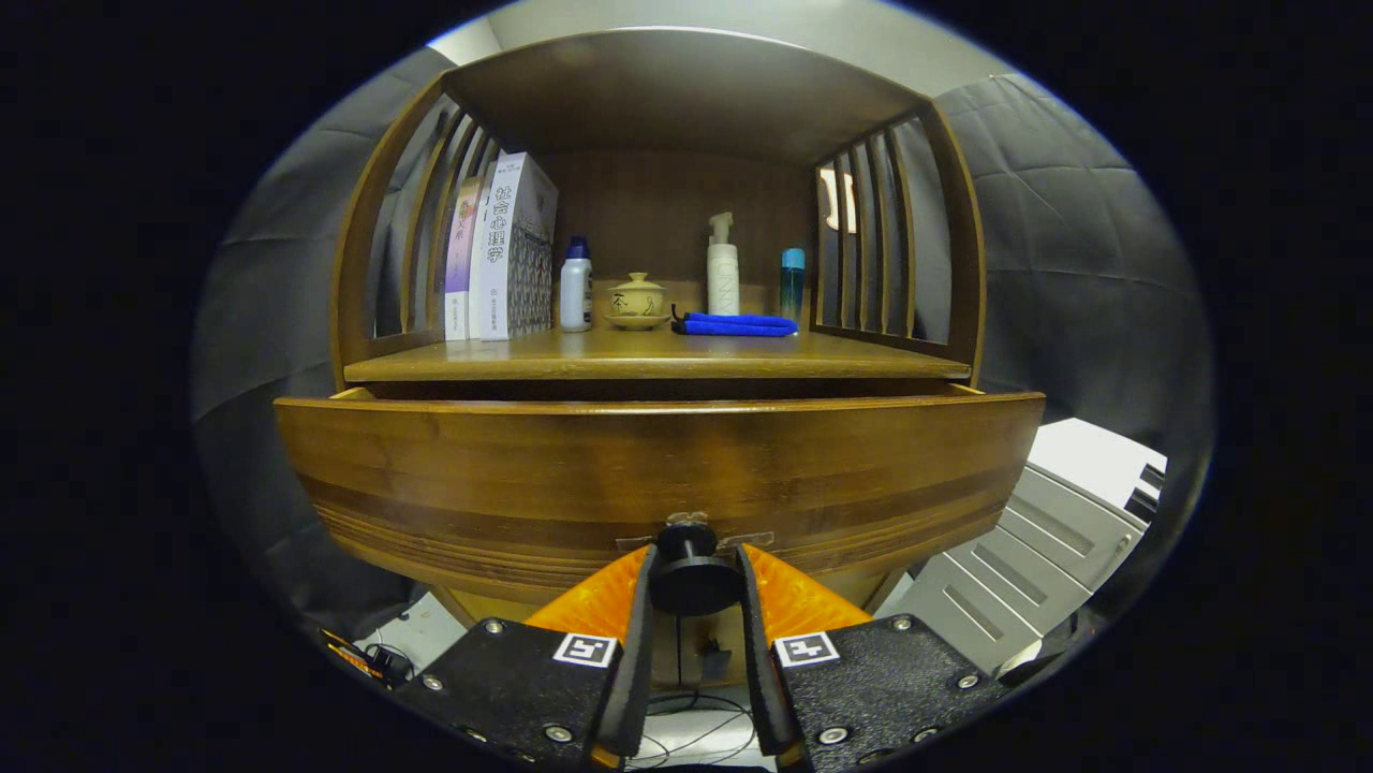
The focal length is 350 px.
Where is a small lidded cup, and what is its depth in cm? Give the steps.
Location: (636, 301)
Edges: (609, 301), (665, 301)
Span in the image = 665 - 609 = 56 px
Physical span: about 6.8 cm
Depth = focal length * physical span / span in the image = 350 * 6.8 / 56 = 42.5 cm
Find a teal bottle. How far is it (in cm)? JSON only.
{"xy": [792, 281], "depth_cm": 44.6}
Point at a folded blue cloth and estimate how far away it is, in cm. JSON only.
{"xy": [738, 325], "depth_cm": 38.1}
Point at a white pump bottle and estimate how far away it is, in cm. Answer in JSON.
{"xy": [721, 267], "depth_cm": 43.7}
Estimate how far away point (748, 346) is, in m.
0.291
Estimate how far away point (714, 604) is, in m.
0.114
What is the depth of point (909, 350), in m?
0.320
